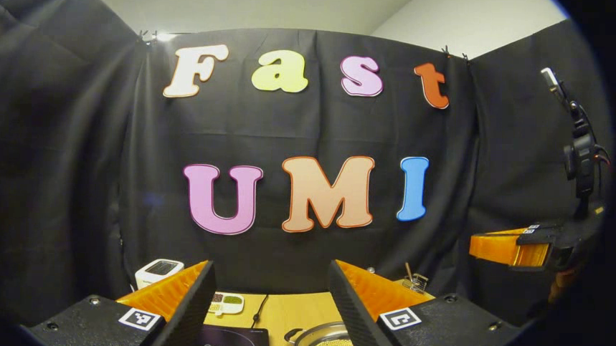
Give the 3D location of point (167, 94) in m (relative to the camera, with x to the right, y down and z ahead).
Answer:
(-0.621, -0.398, 0.831)

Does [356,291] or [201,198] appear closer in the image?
[356,291]

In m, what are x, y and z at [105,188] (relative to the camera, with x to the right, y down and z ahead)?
(-0.782, 0.088, 0.635)

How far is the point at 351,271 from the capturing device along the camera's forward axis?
0.138m

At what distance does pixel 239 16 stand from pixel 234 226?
2.499m

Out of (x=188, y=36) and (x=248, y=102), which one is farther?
(x=188, y=36)

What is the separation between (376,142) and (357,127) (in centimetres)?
10.3

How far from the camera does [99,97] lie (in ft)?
1.902

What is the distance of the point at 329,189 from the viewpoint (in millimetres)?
827

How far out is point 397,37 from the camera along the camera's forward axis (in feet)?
5.871

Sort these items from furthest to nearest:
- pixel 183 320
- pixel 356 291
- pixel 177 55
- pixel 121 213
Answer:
pixel 177 55 > pixel 121 213 > pixel 356 291 > pixel 183 320

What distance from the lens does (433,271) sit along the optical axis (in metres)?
0.888

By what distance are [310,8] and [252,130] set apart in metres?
2.141

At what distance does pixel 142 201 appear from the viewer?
2.428ft

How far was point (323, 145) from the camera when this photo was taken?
33.57 inches

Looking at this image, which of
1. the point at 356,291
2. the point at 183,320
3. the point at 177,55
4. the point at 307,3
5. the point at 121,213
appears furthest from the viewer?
the point at 307,3

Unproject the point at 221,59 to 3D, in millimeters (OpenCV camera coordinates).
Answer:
(-396, -613, 908)

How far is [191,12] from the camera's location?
1.652 m

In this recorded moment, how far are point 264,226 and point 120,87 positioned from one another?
95.8 centimetres

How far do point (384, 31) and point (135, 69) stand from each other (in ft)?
7.899

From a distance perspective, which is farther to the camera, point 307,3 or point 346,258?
point 307,3

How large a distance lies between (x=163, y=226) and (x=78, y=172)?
0.417 meters

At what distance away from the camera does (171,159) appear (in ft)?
2.566
